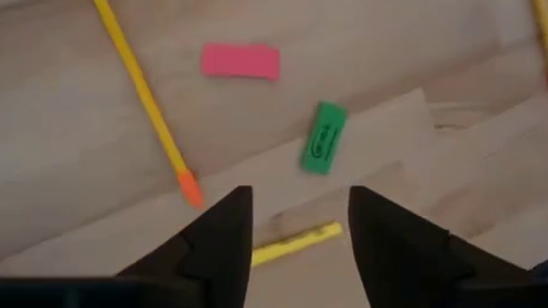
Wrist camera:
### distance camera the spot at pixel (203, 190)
26.0 cm

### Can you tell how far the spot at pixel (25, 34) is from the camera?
21.4 cm

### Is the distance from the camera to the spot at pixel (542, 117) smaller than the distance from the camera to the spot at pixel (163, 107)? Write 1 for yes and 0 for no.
0

